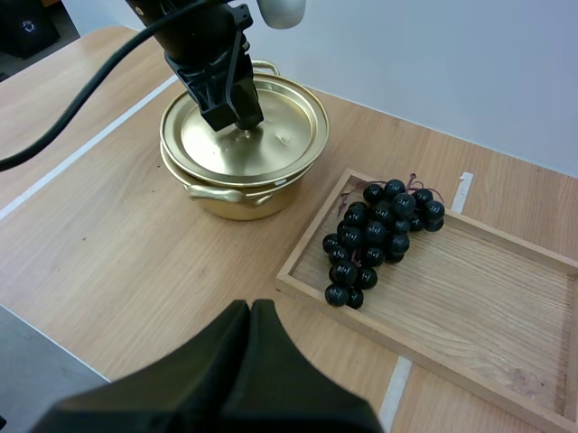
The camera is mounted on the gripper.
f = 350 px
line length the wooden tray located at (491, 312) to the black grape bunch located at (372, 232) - 13.5 cm.
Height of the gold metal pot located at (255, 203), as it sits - 9.3 cm.
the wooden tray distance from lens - 32.1 cm.
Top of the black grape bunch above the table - 7.0 cm.
